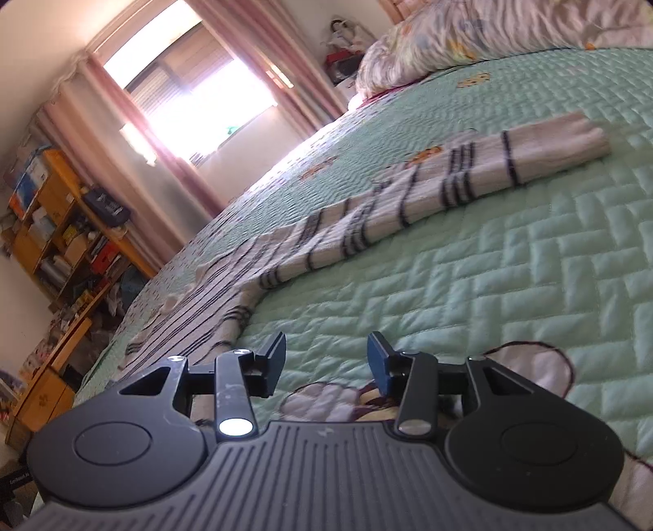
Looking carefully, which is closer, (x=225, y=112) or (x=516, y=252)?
(x=516, y=252)

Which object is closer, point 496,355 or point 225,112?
point 496,355

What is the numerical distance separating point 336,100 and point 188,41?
1.875m

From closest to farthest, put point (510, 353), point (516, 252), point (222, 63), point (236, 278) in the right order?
point (510, 353) → point (516, 252) → point (236, 278) → point (222, 63)

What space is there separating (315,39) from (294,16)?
0.287 metres

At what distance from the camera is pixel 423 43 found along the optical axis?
65.5cm

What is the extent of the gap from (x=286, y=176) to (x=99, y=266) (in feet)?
6.160

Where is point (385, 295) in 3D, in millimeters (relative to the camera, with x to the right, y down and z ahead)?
(35, 18, 184)

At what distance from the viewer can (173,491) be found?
0.121ft

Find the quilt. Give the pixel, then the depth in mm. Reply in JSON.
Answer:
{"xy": [490, 286], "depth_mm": 133}

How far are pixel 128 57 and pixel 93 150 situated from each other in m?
0.989

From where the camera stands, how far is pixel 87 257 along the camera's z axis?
1.861m

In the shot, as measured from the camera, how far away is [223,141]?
2.231 meters

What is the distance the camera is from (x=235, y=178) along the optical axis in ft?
7.580

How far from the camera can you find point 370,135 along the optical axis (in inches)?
22.86

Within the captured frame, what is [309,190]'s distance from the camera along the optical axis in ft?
1.798

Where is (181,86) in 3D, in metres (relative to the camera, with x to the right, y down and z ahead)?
(-1.505, -1.843, 2.472)

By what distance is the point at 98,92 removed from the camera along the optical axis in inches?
65.55
